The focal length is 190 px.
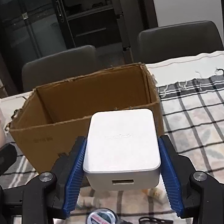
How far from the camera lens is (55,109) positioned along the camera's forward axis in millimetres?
402

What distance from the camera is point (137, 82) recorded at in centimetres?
36.5

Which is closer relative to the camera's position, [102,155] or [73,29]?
[102,155]

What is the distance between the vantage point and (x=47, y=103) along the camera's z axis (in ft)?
1.289

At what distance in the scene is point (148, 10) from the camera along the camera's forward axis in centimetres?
127.6

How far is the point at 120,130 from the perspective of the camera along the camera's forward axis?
120 millimetres

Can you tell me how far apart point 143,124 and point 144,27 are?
162.6 cm

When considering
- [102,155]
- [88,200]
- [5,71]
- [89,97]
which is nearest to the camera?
[102,155]

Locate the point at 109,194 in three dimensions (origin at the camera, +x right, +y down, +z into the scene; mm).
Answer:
(-5, 144, 308)

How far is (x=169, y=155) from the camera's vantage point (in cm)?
9.5

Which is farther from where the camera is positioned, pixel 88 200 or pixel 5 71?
pixel 5 71

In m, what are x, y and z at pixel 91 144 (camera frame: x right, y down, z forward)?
(-0.013, 0.020, 0.116)

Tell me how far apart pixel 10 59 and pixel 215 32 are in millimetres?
1781

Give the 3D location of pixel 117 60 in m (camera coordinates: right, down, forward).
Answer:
(0.079, -0.760, 2.729)

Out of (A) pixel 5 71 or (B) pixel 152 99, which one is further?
(A) pixel 5 71

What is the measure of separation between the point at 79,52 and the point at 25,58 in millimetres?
1214

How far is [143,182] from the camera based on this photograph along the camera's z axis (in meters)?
0.109

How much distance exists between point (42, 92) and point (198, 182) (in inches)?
14.28

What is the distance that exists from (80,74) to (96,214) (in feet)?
1.879

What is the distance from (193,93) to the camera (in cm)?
47.1

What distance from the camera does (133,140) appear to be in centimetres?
11.4

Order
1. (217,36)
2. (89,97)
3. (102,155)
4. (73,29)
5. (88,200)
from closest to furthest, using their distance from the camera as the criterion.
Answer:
(102,155)
(88,200)
(89,97)
(217,36)
(73,29)

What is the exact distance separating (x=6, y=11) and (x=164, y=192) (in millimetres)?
1841
